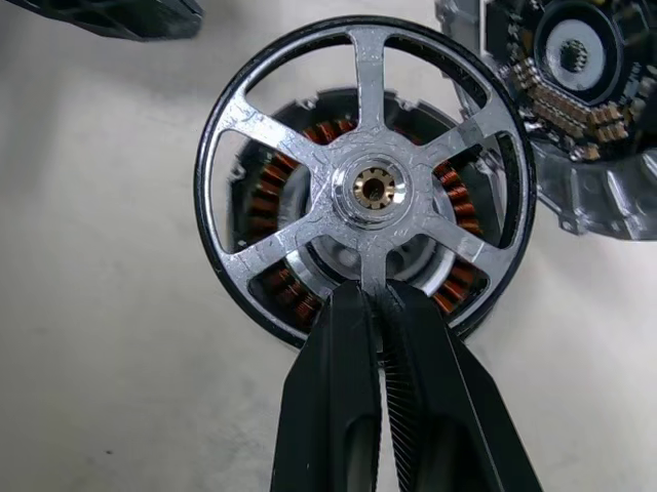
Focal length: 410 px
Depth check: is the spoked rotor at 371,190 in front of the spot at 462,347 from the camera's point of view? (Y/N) N
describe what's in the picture Black gripper jaws are at a silver six-spoked motor rotor with copper windings visible behind it, on a pale surface with a housing and circuit board at top right and a black part at top left.
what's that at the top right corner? It's part of a round metal housing with a dark circuit board and a ring-shaped centre.
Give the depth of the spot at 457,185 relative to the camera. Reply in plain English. Roughly 12.0 cm.
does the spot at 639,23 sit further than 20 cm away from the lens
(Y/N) N
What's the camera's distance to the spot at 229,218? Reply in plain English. The spot at 229,218 sits about 11.3 cm away.
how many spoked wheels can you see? just one
